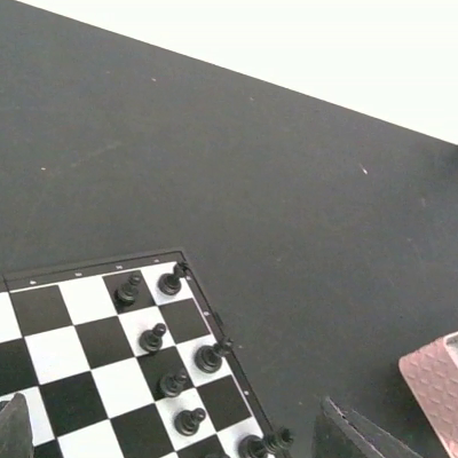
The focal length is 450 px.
- side-to-side offset of the board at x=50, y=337 from fingertips
Reply in plain English.
- It comes to 77 mm to the left.
- How much farther forward along the tool axis is the board than the fingertips? Reply in plain English.
- I'd say 159 mm.
